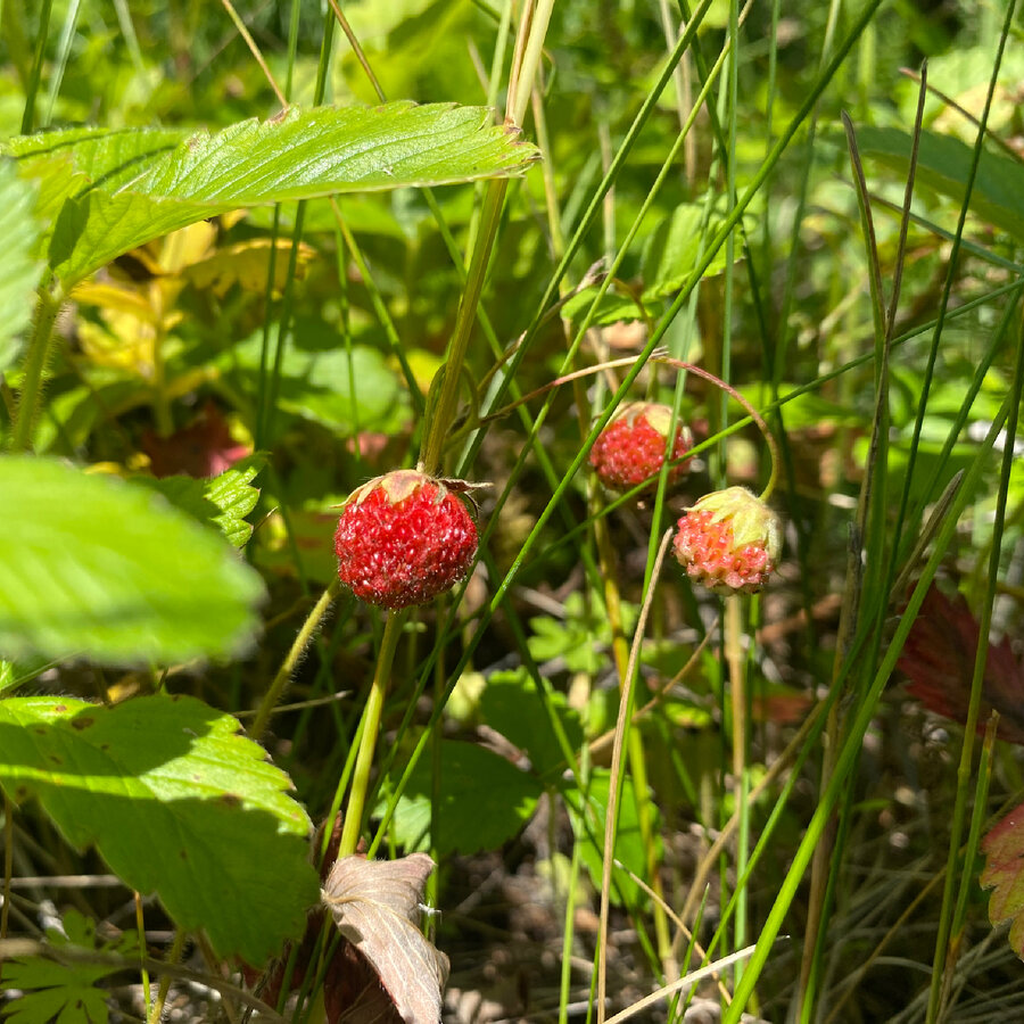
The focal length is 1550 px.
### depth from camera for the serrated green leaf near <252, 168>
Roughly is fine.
5 inches

